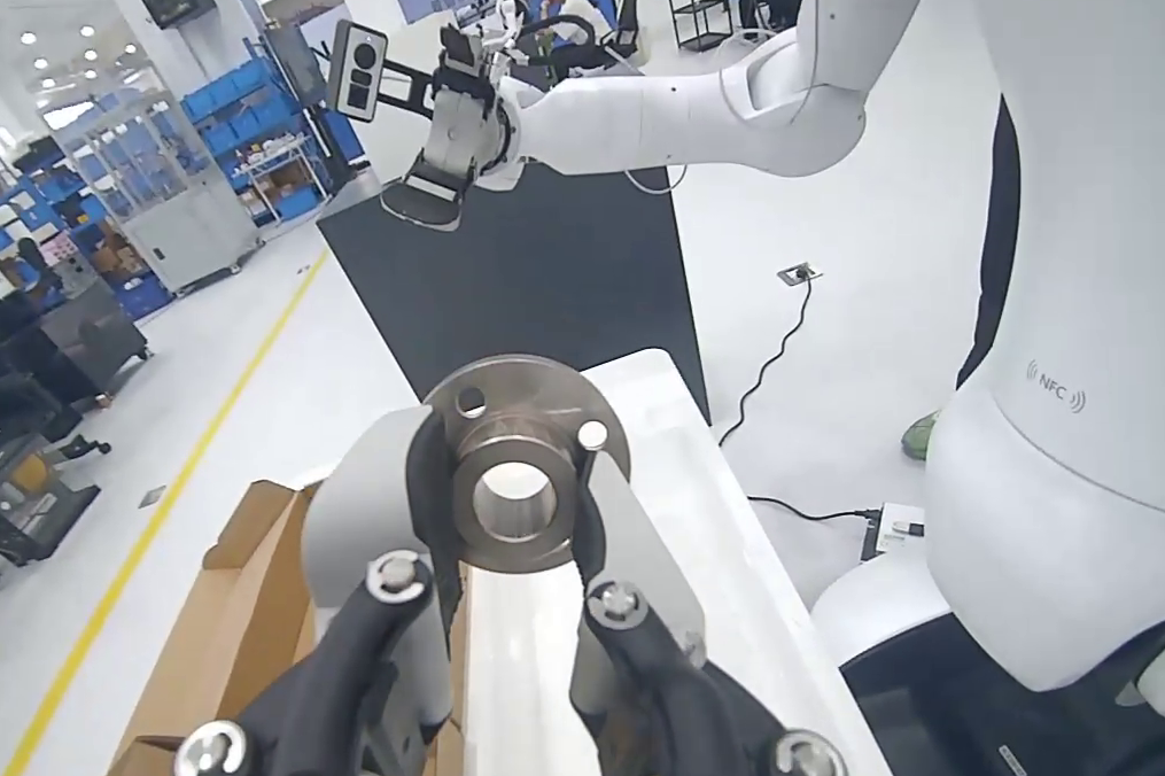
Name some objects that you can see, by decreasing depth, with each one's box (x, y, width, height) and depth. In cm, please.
1. blue storage bin: [277, 186, 44, 34]; 561.6 cm
2. blue storage bin: [115, 273, 58, 47]; 522.3 cm
3. blue storage bin: [253, 94, 41, 40]; 501.5 cm
4. blue storage bin: [231, 108, 34, 39]; 499.5 cm
5. blue storage bin: [202, 122, 34, 33]; 495.9 cm
6. blue storage bin: [230, 60, 41, 38]; 480.9 cm
7. blue storage bin: [181, 85, 32, 37]; 474.3 cm

